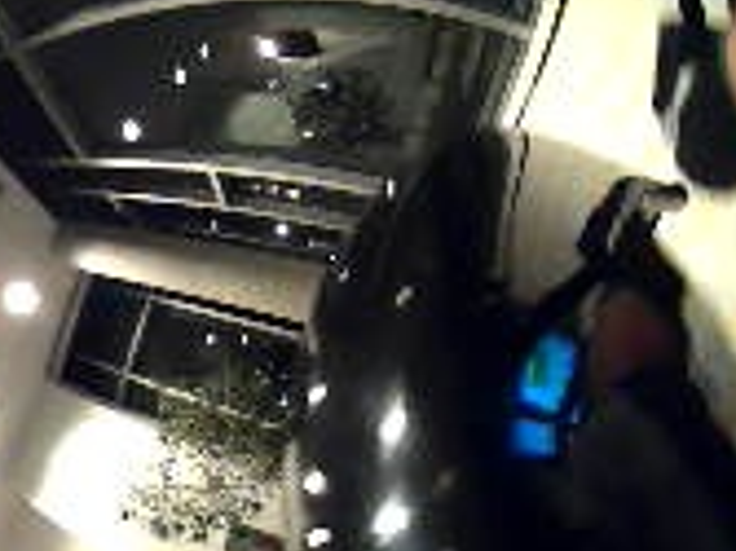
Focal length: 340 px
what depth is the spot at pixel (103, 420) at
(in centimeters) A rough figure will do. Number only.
262
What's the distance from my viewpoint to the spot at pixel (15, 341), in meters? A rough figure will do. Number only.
2.23
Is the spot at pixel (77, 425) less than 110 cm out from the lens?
No.
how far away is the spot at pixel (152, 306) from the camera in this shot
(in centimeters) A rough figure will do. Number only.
350
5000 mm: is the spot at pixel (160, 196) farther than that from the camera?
No.
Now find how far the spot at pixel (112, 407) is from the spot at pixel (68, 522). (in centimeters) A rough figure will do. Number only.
140
